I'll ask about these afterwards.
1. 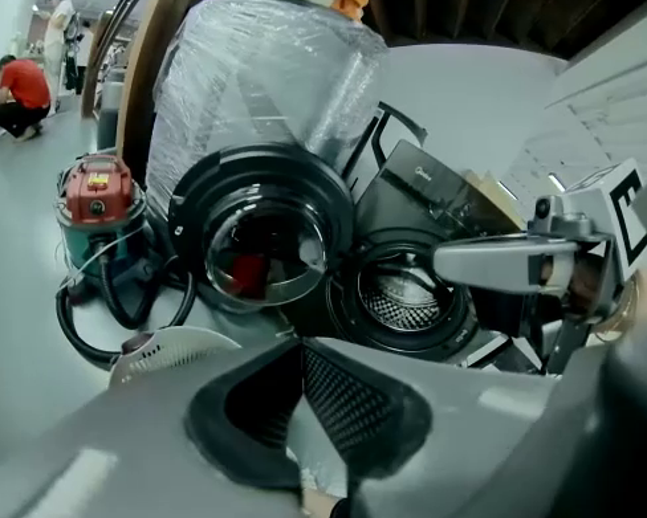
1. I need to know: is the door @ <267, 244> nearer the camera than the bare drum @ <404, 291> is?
yep
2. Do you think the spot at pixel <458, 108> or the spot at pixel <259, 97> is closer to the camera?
the spot at pixel <259, 97>
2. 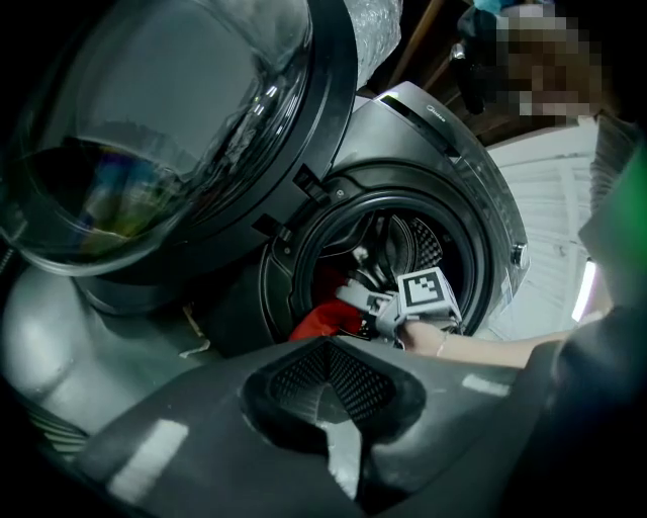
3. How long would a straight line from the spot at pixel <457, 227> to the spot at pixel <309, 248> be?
0.284m
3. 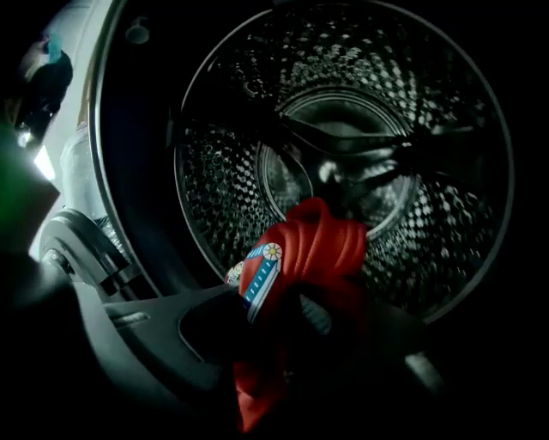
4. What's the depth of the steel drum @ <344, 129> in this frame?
0.295m
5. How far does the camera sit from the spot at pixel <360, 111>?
0.256m
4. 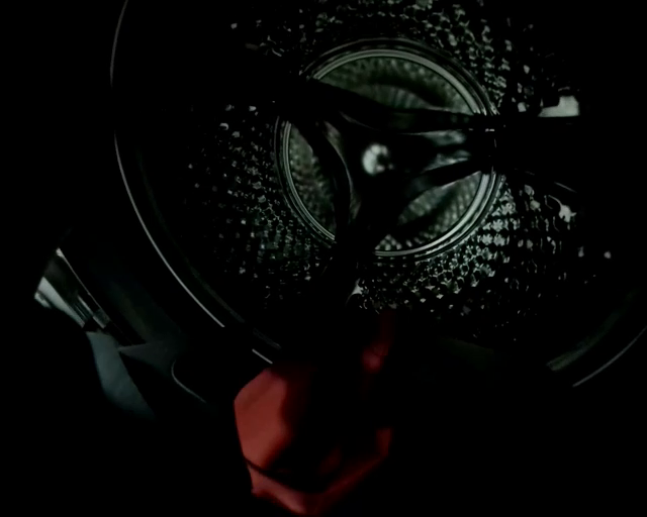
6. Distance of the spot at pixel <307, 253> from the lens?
0.420m
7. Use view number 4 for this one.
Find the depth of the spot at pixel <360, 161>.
0.323m
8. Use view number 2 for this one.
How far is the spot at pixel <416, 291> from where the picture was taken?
0.192m
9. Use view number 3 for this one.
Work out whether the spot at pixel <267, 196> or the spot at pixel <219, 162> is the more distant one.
the spot at pixel <267, 196>
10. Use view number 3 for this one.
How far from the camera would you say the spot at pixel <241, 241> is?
0.358m
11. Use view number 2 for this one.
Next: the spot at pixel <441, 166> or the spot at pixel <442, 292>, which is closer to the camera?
the spot at pixel <442, 292>
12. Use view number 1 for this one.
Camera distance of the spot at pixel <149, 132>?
0.619m
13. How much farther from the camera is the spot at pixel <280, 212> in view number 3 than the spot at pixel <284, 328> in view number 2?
0.225m
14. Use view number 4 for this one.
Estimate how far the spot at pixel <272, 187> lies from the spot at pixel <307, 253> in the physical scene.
0.200m
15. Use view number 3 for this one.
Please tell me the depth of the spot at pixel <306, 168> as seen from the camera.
0.409m
